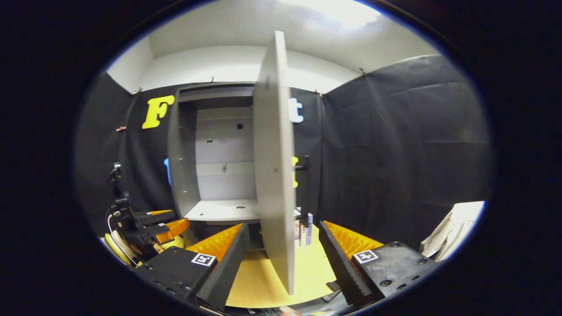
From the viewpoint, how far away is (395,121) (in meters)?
0.618

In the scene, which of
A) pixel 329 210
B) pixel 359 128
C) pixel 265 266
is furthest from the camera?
pixel 329 210

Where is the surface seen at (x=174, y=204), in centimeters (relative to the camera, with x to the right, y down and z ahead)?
(-78.2, 35.1, 75.3)

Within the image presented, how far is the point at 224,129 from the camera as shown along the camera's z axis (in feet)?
2.426

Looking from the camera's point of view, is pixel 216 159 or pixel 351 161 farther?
pixel 351 161

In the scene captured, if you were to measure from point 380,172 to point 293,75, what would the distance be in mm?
1222

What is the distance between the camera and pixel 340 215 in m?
1.001

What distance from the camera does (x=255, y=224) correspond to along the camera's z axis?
779 mm

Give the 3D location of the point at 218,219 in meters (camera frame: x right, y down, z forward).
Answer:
(-0.261, 0.271, 0.494)

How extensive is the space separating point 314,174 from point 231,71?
124.2cm

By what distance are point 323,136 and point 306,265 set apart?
1.103 metres

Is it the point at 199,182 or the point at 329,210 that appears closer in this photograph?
the point at 199,182

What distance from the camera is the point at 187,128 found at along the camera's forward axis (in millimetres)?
558

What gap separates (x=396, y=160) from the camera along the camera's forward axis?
2.078 ft

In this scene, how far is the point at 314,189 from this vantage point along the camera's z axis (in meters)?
1.149

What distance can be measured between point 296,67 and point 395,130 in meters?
1.177

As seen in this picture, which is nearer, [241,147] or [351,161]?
[241,147]

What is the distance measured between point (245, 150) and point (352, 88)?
96.2 centimetres

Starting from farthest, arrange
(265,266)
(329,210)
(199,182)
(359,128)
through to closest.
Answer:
(329,210)
(359,128)
(199,182)
(265,266)

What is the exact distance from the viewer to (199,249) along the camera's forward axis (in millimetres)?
79

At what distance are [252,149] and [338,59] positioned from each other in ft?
5.944

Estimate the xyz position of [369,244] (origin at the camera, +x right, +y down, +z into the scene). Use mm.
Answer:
(70, 76, 78)

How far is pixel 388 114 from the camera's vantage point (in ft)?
2.157
